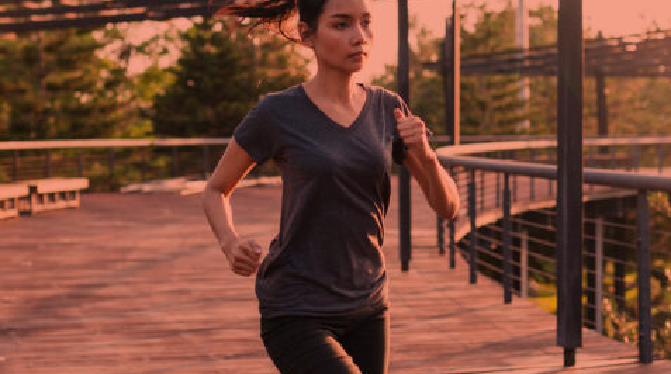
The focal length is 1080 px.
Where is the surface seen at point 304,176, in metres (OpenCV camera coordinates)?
(-0.08, -0.03, 2.68)

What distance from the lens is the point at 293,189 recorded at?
271 centimetres

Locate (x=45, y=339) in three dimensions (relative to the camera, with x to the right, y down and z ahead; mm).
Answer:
(-1739, 915, 6395)

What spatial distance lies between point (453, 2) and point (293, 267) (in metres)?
8.69

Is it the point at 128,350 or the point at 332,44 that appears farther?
the point at 128,350

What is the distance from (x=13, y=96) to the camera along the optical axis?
41.0 metres

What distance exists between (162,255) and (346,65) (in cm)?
807

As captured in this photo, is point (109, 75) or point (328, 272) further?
point (109, 75)

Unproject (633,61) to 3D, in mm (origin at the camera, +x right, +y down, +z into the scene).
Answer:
(7886, -3325, 29449)

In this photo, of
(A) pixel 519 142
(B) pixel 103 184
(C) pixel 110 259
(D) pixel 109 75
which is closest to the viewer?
(C) pixel 110 259

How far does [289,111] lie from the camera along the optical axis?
2722 millimetres

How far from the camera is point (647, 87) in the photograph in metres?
76.2

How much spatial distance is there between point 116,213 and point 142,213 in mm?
403

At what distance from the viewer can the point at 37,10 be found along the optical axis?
17.6 meters

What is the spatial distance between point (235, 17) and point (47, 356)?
330cm

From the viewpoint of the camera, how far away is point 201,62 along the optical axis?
137ft

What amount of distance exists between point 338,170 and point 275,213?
12.8 m

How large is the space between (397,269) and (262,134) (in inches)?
259

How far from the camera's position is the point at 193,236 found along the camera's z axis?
1224 cm

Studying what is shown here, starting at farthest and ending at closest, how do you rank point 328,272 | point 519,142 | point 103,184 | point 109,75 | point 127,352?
point 109,75 > point 103,184 > point 519,142 > point 127,352 > point 328,272

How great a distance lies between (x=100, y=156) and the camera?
140 feet

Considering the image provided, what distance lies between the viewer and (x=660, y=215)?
90.7 feet
